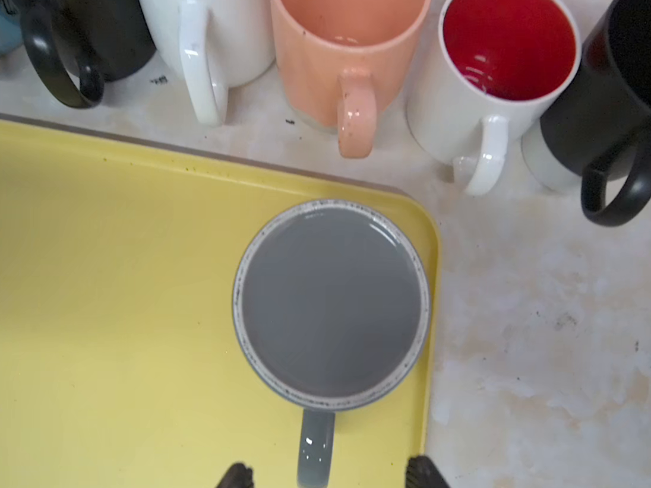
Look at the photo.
Prompt: How do I reposition the tool tip sideways and up or down so it's aimed at the grey mug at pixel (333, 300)?
Response: 4 mm right, 5 mm up.

Prompt: Would moving the gripper 100 mm in its pointing direction leave it still before the grey mug?
Response: Nope.

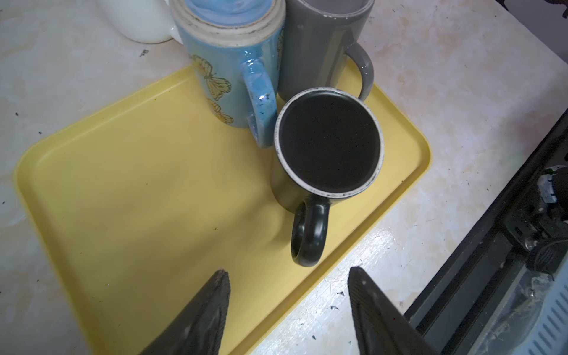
Prompt: How do I reposition the tool tip sideways and up or down so it's aimed at the black mug?
Response: 31 mm right, 41 mm up.

Prompt: Would moving the gripper 200 mm in its pointing direction leave it still before the yellow tray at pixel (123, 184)?
Response: Nope.

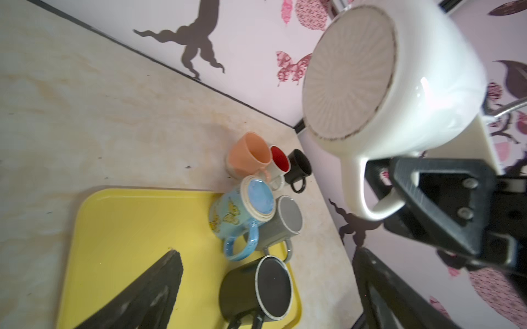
Prompt: Would moving the gripper 700 mm in its pointing direction leave it still before the orange mug at pixel (250, 156)?
Response: Nope.

